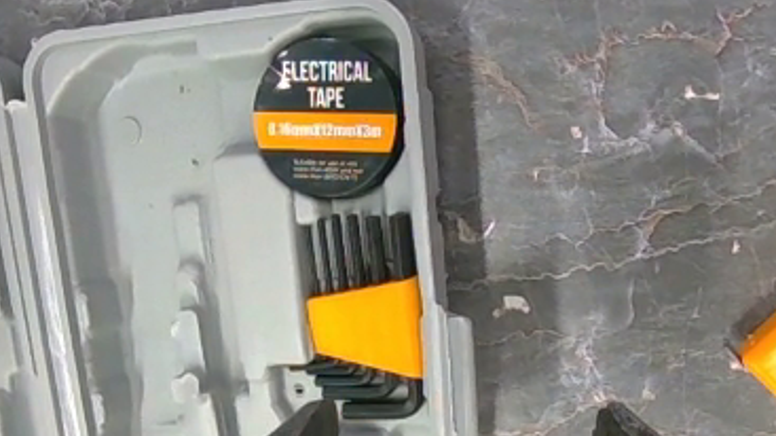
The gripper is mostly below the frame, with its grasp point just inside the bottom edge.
**Question:** I need to center on the tool kit case at column 89, row 257. Shift left or right?
**Answer:** Relative to the end effector, the tool kit case at column 89, row 257 falls on the left.

**Question:** I need the approach-axis distance from the fingertips to the tool kit case at column 89, row 257.
**Answer:** The gripper's remaining advance to be level with the tool kit case at column 89, row 257 is 0.103 metres.

